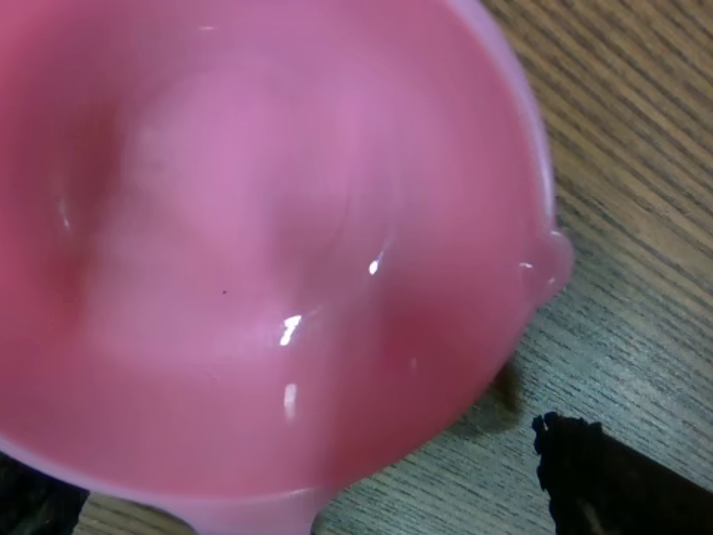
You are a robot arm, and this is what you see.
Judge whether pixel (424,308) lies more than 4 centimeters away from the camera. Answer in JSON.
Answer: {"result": true}
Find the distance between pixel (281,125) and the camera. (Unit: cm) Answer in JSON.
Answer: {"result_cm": 8.0}
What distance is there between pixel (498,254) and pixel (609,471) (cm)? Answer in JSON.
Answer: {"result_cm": 3.9}
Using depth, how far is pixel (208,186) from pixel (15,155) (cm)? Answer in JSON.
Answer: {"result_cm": 3.0}
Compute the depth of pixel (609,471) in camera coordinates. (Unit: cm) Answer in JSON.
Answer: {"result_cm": 8.0}
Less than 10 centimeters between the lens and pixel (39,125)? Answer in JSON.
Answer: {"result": true}
